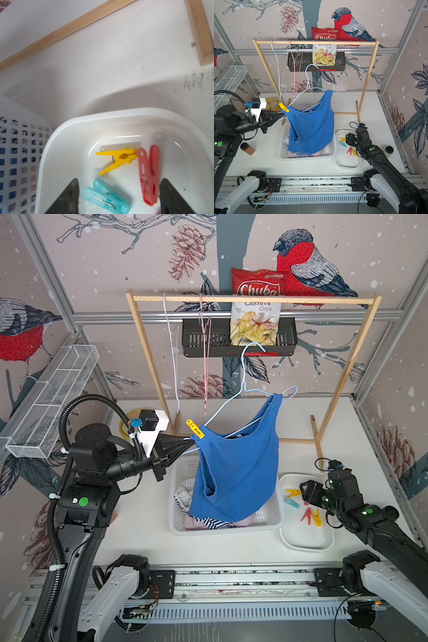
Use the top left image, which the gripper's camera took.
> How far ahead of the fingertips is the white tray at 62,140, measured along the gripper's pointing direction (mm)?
52
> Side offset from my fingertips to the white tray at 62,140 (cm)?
left 6.2
